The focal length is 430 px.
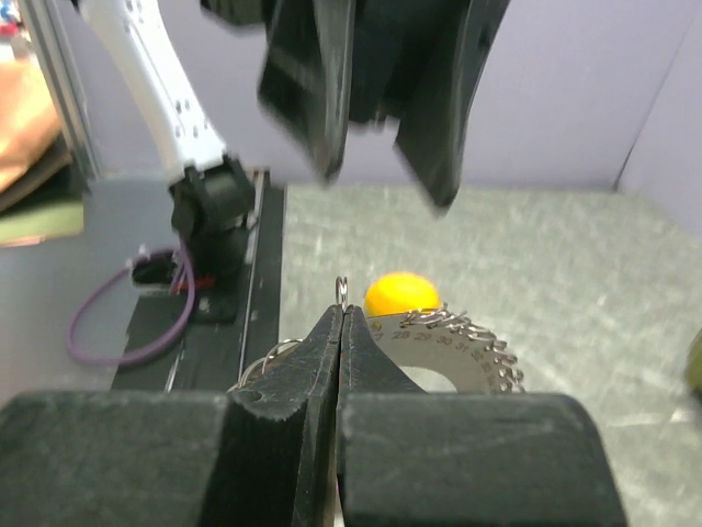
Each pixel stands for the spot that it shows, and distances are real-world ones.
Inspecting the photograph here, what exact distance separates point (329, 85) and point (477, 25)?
0.078 meters

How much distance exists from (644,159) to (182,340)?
89.4 centimetres

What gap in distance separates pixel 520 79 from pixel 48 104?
841 millimetres

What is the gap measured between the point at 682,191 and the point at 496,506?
3.088 feet

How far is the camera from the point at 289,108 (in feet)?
0.638

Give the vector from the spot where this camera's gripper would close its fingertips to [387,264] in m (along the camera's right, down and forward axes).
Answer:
(0.046, -0.015, 0.465)

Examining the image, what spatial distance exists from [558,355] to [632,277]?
0.782ft

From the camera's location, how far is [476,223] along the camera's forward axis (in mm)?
728

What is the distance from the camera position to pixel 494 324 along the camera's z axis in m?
0.533

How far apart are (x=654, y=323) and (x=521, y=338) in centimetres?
19.5

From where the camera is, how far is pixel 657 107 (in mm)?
805

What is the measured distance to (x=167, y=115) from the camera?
440 mm

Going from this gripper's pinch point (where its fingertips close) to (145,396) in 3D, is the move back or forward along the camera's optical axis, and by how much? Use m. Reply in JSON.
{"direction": "back", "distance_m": 0.115}

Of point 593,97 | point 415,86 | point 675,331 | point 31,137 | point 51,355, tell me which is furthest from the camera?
point 593,97

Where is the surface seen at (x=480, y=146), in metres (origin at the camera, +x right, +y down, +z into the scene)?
(0.233, -0.220, 0.823)

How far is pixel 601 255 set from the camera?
2.227 feet

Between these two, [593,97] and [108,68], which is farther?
[593,97]

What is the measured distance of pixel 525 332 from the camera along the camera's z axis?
1.728 ft

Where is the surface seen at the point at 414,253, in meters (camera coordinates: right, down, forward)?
(0.082, -0.012, 0.643)

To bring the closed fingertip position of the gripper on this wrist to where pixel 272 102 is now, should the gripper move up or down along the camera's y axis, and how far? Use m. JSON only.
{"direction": "up", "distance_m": 0.092}

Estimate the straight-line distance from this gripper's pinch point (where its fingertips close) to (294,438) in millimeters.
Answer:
102

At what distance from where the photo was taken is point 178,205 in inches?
18.67

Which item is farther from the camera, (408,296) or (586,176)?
(586,176)

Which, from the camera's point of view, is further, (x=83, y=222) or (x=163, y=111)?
(x=83, y=222)

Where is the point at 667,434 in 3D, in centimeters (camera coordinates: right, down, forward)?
(30.8, 17.3, 42.6)

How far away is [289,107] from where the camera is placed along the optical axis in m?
0.195

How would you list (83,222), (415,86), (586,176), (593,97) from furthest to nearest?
(586,176) > (593,97) > (83,222) > (415,86)
